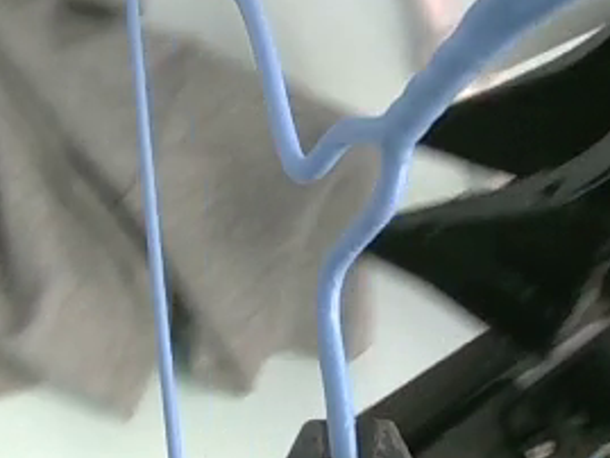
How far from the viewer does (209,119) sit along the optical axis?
1.383 feet

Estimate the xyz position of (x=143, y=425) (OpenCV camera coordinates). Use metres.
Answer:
(-0.078, 0.095, 0.426)

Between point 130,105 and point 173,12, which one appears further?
point 173,12

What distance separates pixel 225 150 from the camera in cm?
42.1

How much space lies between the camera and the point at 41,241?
37.2 centimetres

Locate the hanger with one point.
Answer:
(305, 168)

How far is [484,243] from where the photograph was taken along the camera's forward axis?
0.978 feet

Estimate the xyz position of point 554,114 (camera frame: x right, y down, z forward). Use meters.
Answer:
(0.101, -0.046, 0.359)

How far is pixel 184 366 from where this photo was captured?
0.45m

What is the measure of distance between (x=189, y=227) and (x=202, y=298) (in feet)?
0.11

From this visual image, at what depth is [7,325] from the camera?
370mm

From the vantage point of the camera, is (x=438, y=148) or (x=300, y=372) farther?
(x=300, y=372)

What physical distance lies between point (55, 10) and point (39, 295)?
0.429 feet

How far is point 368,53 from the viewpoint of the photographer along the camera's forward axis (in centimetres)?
57.6

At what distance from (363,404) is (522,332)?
220 millimetres

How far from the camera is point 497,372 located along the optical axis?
1.935 ft
